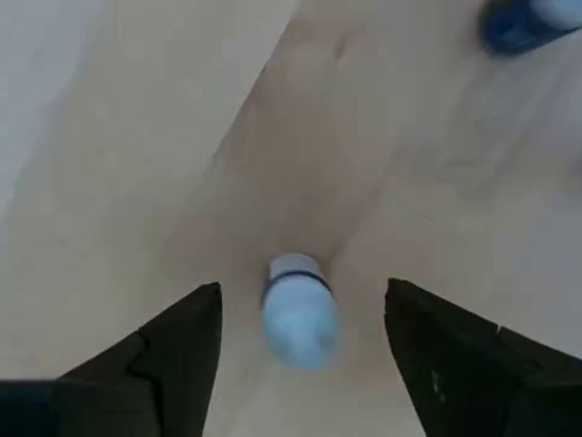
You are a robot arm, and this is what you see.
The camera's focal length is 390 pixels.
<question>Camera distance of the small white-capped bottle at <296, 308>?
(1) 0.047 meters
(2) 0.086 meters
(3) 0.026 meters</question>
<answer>2</answer>
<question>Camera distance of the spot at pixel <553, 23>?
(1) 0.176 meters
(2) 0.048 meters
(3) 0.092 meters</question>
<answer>3</answer>
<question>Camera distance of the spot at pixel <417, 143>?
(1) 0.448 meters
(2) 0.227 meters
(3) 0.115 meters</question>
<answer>3</answer>
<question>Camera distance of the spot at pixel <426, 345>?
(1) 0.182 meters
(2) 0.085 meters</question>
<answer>2</answer>
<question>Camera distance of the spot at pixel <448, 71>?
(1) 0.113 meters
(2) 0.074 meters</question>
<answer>1</answer>
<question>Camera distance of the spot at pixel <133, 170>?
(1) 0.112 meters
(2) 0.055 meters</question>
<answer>1</answer>
